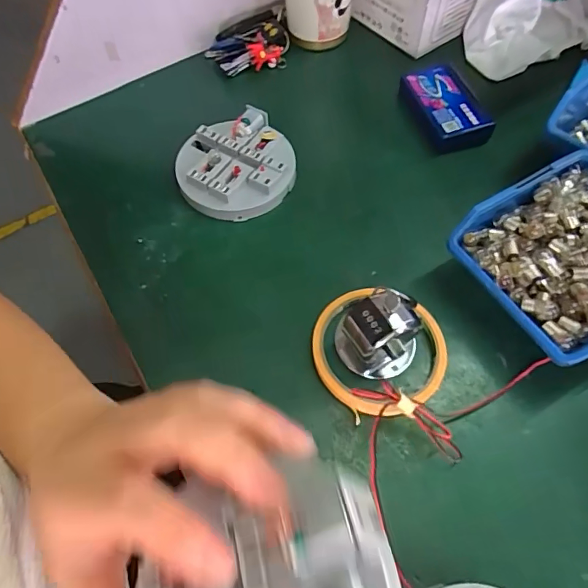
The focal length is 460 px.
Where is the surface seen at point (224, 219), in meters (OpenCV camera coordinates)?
(-0.060, -0.064, 0.383)

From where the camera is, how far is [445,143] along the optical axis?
0.41m

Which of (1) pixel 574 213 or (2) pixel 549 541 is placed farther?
(1) pixel 574 213

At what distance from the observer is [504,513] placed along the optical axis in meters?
0.29

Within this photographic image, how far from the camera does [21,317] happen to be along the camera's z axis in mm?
327

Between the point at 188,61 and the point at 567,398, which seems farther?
the point at 188,61

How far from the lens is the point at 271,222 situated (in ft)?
1.26

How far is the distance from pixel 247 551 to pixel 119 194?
33.9 cm

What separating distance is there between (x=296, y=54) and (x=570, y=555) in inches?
18.96

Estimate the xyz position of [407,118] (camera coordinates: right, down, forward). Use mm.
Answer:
(104, -163, 422)

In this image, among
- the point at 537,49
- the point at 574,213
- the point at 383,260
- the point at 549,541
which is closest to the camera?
the point at 549,541

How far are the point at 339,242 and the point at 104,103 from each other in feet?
0.98

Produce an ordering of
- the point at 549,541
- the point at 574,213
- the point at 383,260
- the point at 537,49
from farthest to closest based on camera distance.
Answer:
the point at 537,49 → the point at 383,260 → the point at 574,213 → the point at 549,541

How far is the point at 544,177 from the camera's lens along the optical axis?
32.4cm

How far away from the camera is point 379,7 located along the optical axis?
1.563ft

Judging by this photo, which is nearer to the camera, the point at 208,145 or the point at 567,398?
the point at 567,398

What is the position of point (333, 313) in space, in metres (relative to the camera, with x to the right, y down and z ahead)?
(0.028, 0.013, 0.340)

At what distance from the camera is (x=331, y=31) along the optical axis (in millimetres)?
472

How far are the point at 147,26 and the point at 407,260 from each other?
335 millimetres

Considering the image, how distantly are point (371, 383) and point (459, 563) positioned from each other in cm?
11.0

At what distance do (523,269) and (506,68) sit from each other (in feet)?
0.88

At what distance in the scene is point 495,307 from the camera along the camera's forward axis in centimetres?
34.5

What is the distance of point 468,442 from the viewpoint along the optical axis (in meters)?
0.30
